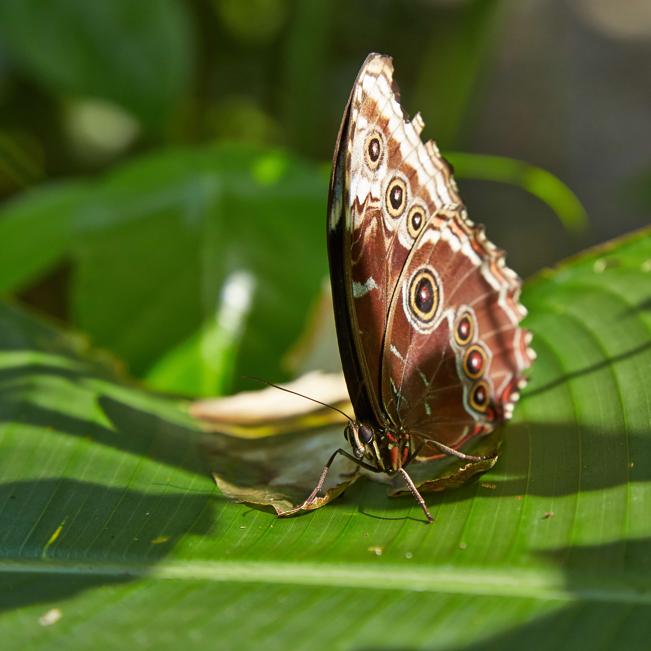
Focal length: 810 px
How far from the camera would you say the brown butterfly at (414, 294) is, in centimeters?
Answer: 14.2 cm
What length does the brown butterfly at (414, 294) have, in centimeters?
Answer: 8.1 cm
